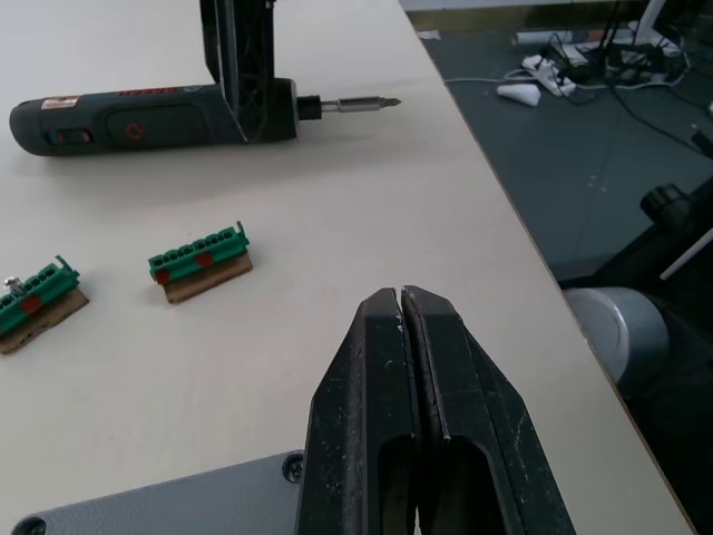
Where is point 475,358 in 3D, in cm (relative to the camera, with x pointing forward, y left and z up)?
(6.9, -1.9, -1.5)

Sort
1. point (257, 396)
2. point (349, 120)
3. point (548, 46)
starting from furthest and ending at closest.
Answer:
point (548, 46) → point (349, 120) → point (257, 396)

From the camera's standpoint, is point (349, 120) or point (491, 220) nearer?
point (491, 220)

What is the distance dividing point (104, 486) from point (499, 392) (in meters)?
0.152

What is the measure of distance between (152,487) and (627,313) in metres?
0.347

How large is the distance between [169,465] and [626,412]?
17.4 centimetres

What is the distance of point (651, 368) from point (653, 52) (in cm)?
154.9

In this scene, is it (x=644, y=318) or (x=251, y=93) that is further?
(x=644, y=318)

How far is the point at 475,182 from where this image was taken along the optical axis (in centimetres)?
24.8

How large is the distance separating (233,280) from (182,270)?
24 millimetres

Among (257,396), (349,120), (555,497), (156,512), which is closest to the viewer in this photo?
(555,497)

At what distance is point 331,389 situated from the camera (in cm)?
6.6

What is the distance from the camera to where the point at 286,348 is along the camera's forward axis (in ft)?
0.610

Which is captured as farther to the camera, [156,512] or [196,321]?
[196,321]

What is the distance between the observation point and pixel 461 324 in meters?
0.074

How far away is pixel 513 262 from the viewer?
21.3cm

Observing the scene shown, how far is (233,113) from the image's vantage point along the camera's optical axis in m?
0.227

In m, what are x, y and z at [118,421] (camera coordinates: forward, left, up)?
(0.166, 0.092, -0.060)

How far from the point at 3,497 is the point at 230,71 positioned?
19.1 centimetres

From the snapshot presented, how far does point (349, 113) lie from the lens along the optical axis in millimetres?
285

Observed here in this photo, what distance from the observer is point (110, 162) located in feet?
0.849

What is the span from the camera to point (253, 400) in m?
0.170

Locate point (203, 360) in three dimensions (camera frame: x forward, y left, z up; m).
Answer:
(0.183, 0.065, -0.040)
